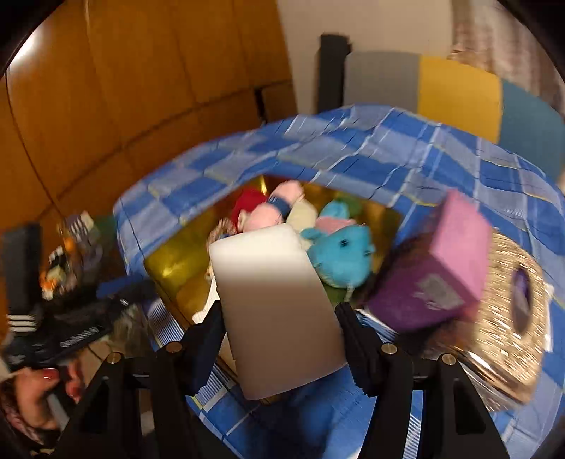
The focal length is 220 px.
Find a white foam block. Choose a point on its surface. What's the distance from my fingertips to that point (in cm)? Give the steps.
Where the fingertips would meet: at (283, 306), depth ≈ 12.9 cm
White foam block: at (268, 282), depth ≈ 11.8 cm
Ahead = object depth − fingertip depth = 11.8 − 12.9 = -1.1 cm
Right of the fingertips ≈ -0.8 cm
Down from the fingertips ≈ -1.7 cm
Distance = √(ahead² + right² + down²) = √((-1.1)² + (-0.8)² + (-1.7)²) = 2.2 cm
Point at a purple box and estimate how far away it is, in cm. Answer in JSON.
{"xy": [434, 279], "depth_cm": 12.3}
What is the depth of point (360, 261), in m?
0.216
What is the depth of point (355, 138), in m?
0.547
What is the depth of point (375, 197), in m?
0.364
